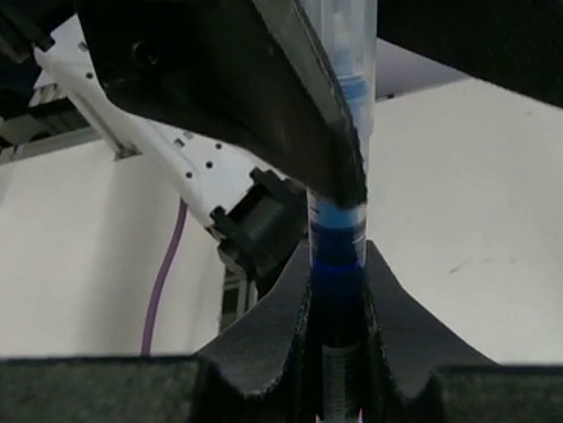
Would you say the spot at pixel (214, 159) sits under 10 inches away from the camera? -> No.
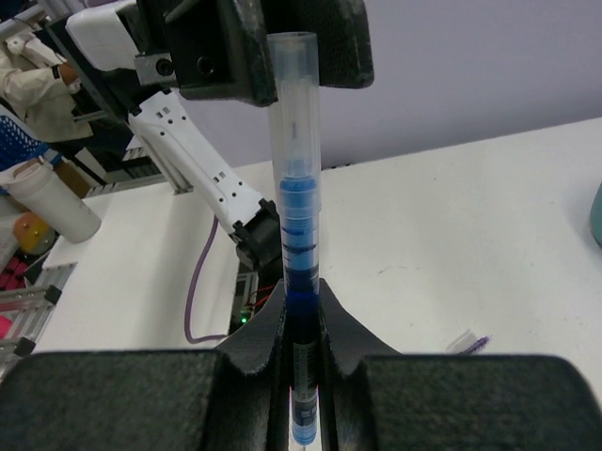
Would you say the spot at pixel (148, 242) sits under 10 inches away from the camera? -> No.
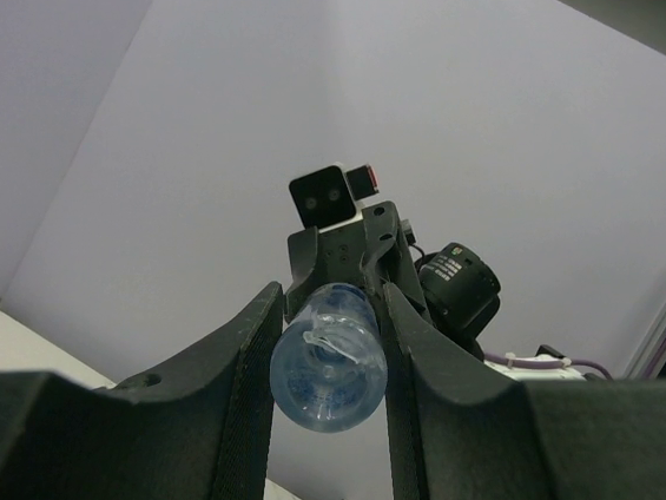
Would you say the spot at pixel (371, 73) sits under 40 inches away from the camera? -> Yes.
